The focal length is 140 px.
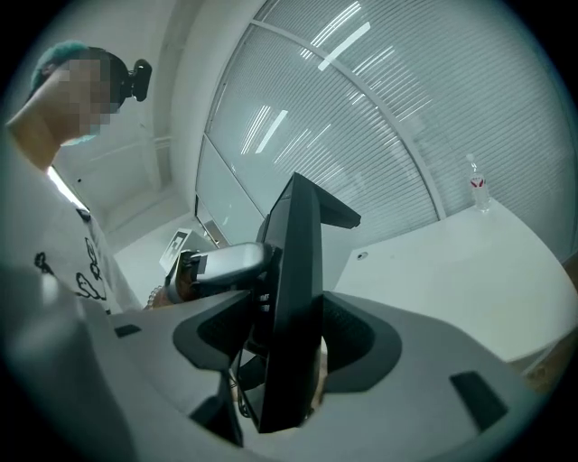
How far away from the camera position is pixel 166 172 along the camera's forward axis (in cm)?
240.1

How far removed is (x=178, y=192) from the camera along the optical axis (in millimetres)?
2697

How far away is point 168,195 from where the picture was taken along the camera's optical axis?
2.559 m

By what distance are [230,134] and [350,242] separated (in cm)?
127.2

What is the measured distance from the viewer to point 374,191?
24.19 inches

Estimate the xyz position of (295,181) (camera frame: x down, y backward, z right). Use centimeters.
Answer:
(-4.7, -13.5, 0.6)

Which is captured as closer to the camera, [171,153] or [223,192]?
[223,192]

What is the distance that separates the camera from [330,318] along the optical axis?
0.289ft

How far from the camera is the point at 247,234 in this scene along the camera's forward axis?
153.9 centimetres

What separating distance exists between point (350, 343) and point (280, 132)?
95.7 cm

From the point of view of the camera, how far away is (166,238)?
2.203m

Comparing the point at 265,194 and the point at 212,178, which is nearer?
the point at 265,194

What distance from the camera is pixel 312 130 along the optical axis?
64.3 centimetres

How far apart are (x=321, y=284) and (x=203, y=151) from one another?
1855 millimetres

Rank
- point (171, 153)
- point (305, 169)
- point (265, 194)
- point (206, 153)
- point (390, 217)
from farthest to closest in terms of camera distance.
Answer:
point (171, 153)
point (206, 153)
point (265, 194)
point (305, 169)
point (390, 217)

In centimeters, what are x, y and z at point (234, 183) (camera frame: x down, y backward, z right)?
(-43.5, -124.6, -53.9)

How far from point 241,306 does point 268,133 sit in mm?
987

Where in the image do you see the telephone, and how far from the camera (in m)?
(294,271), 0.101 m
